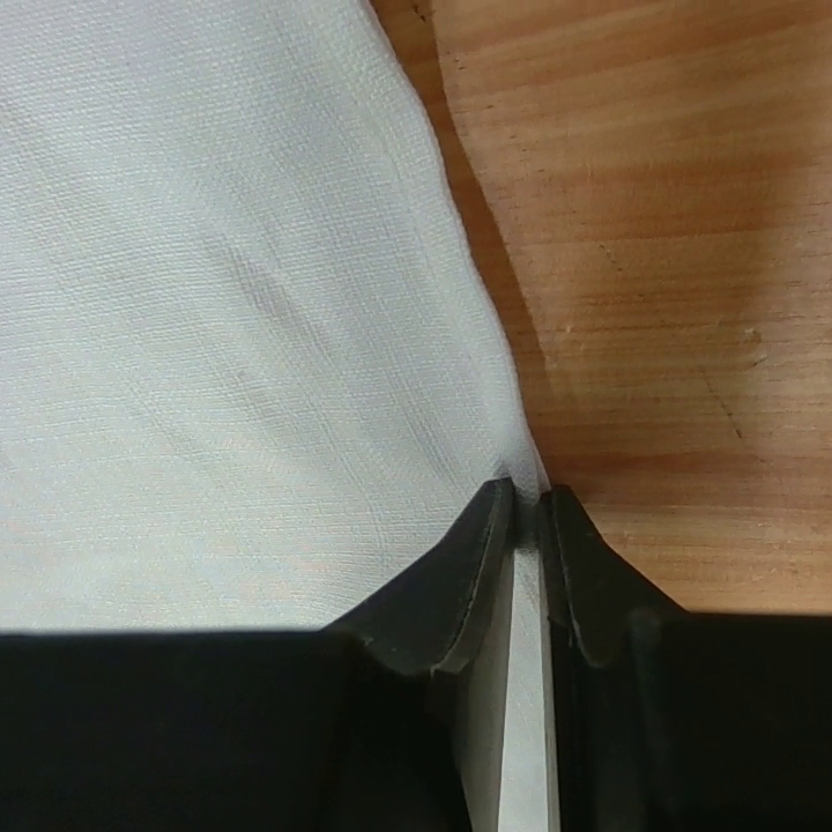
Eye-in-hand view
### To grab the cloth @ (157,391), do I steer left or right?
left

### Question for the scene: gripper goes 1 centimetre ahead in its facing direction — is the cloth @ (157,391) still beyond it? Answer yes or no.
yes

